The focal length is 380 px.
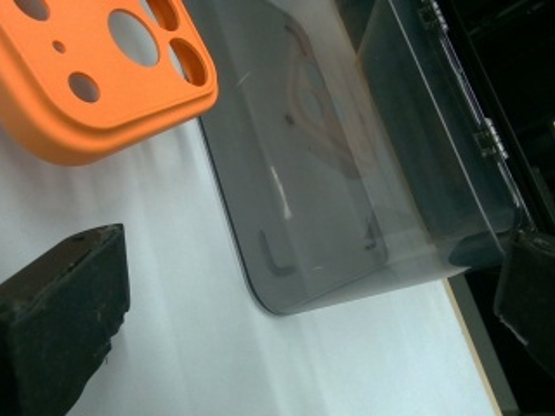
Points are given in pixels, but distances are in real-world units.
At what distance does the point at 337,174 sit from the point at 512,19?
6.301ft

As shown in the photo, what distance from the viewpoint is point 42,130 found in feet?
0.259

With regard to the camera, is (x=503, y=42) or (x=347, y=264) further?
(x=503, y=42)

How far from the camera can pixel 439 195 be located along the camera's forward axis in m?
0.115

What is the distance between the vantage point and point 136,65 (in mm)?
103

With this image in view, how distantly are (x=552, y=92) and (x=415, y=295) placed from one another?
1.509 metres

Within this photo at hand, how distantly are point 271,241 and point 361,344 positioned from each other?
105 millimetres

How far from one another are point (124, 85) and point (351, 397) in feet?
0.588

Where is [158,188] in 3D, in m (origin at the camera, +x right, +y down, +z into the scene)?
(-0.047, -0.008, 0.148)

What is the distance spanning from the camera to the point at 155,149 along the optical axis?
0.504 ft

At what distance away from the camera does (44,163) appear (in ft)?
0.384

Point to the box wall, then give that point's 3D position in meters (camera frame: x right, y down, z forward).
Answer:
[340,174], at (0.023, -0.012, 0.136)

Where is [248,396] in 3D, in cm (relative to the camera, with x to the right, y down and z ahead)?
(-1.1, 7.3, 14.5)

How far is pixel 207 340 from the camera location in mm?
139

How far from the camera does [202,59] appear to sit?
5.06 inches

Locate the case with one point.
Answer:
(70, 78)

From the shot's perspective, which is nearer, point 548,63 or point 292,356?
point 292,356

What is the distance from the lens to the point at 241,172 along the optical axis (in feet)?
0.543

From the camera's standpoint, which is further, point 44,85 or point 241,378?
point 241,378
